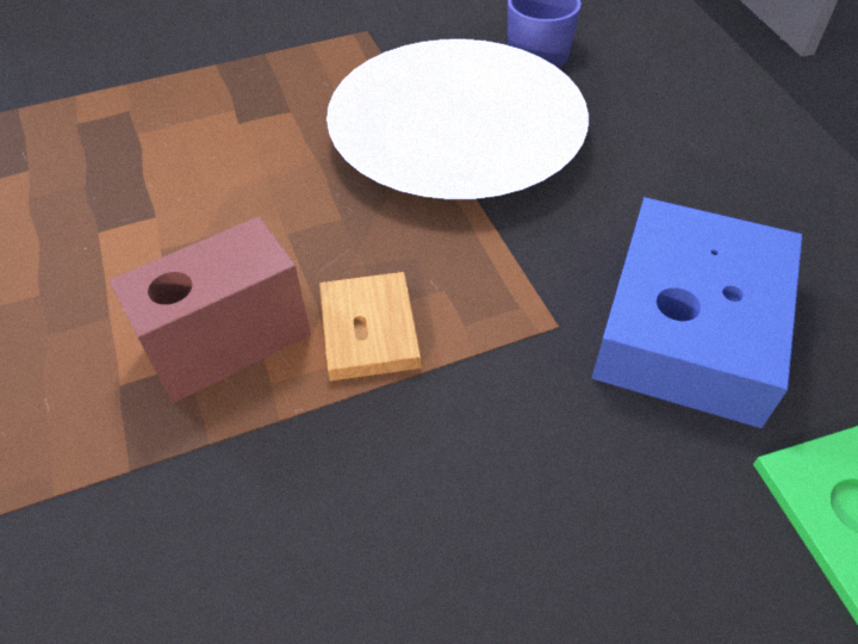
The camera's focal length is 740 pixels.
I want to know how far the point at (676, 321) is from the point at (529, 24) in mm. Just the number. 299
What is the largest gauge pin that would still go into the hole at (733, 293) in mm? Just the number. 12
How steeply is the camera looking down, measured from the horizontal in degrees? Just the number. 52
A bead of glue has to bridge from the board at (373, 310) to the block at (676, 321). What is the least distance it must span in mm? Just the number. 97
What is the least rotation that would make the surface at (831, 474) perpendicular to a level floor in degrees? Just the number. 90
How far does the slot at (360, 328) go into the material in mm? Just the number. 6
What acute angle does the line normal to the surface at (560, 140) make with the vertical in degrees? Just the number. 29
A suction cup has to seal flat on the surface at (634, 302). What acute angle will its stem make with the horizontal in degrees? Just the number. 90
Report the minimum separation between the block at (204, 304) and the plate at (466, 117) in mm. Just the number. 95
